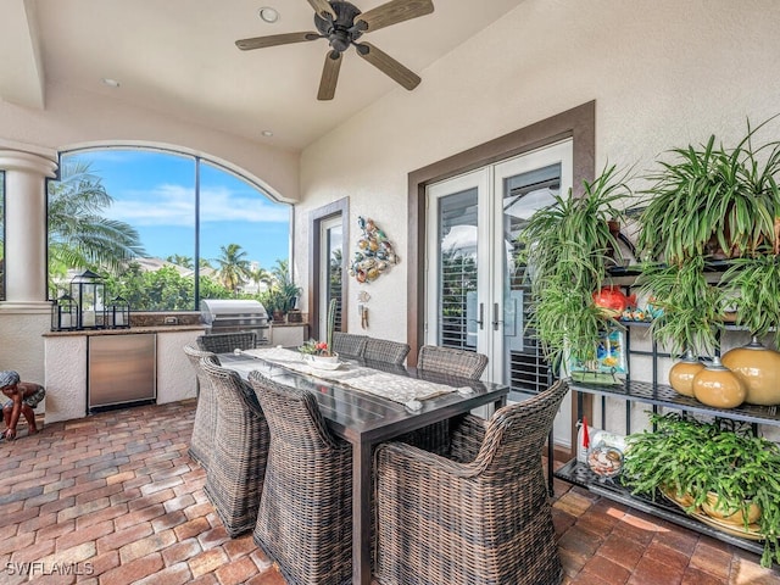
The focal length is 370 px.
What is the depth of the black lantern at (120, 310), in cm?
409.0
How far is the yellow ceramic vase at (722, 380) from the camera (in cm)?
166.0
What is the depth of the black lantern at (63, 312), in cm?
372.7
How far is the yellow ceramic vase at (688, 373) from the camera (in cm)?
183.8
